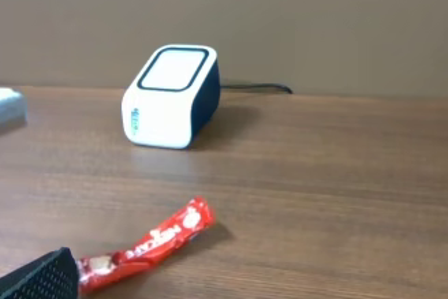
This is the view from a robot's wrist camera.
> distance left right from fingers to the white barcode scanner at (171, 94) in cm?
13.8 left
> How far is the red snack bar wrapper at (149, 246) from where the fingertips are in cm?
29.3
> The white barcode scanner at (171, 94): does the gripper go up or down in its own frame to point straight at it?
down
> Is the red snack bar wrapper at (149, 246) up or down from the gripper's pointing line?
down
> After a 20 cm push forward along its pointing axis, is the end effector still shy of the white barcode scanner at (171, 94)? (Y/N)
Y.
